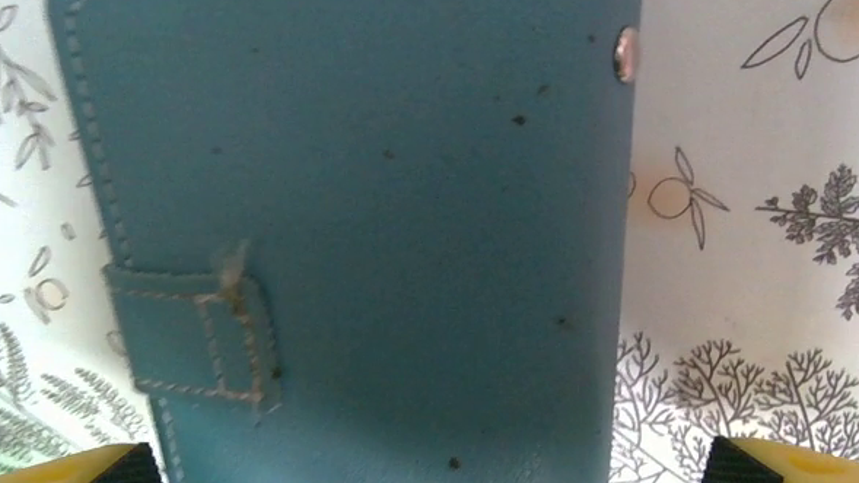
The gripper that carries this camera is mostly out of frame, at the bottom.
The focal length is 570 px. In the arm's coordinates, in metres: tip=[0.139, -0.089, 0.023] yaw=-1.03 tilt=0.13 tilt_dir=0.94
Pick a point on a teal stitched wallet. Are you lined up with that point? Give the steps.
Teal stitched wallet: at (384, 118)
Spot straight below the gripper: (431, 467)
Error right in the image ≈ -0.005 m
Error up in the image ≈ 0.056 m
Image right, in the arm's axes = (cos(yaw), sin(yaw)) = (cos(-1.03), sin(-1.03)) = (0.515, -0.857)
Image up, in the arm's axes = (-sin(yaw), cos(yaw)) = (0.857, 0.515)
Move = error right × image right + error up × image up = -0.005 × (0.515, -0.857) + 0.056 × (0.857, 0.515) = (0.045, 0.033) m
Target = tip + move = (0.139, -0.089) + (0.045, 0.033) = (0.184, -0.056) m
Distance to move = √(0.045² + 0.033²) = 0.056 m
Lined up (within 0.02 m)? 0.056 ≥ 0.02, so no
